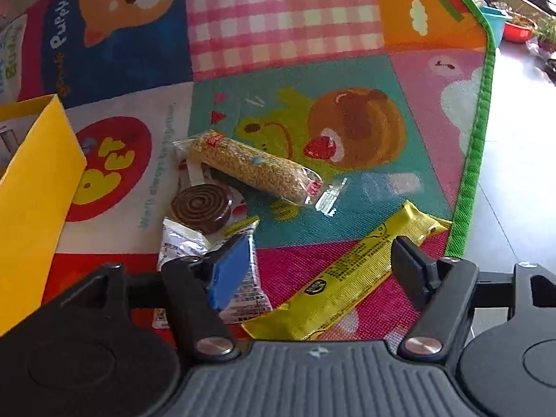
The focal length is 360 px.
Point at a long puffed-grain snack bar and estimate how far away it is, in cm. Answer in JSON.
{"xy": [275, 175], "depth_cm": 23.3}
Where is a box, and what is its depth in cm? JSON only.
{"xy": [20, 218], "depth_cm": 17.0}
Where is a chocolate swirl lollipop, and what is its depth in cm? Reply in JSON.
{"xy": [201, 207], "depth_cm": 22.5}
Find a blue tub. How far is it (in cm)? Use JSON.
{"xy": [497, 19], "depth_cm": 88.3}
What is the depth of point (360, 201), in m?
0.245
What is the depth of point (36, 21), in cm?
31.6
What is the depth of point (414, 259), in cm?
10.1
